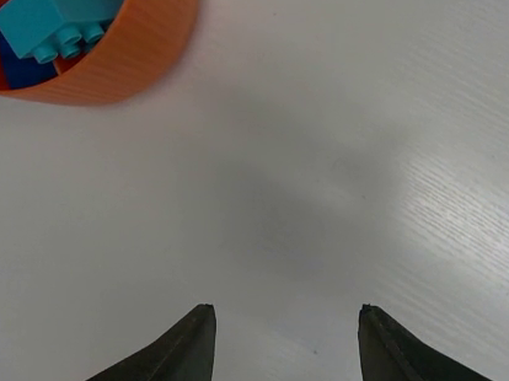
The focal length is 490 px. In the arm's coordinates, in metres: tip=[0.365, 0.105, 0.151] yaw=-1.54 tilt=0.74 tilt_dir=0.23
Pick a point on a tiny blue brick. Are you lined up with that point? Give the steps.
Tiny blue brick: pixel (55, 12)
Where the gripper would land if lowered vertically: (333, 244)
Offset right in the picture ≈ -0.102 m
Offset up in the picture ≈ 0.109 m
Picture right, in the arm's axes = (cos(yaw), sin(yaw)) = (cos(-1.54), sin(-1.54)) = (0.031, -1.000)
Picture up, in the arm's axes = (-sin(yaw), cos(yaw)) = (1.000, 0.031)
Move = offset right × picture right + offset up × picture up = -0.102 × (0.031, -1.000) + 0.109 × (1.000, 0.031) = (0.106, 0.105) m
New position = tip + move = (0.365, 0.105) + (0.106, 0.105) = (0.471, 0.210) m
Length of the move = √(0.106² + 0.105²) = 0.149 m
Lined up (within 0.02 m)? 0.149 ≥ 0.02, so no
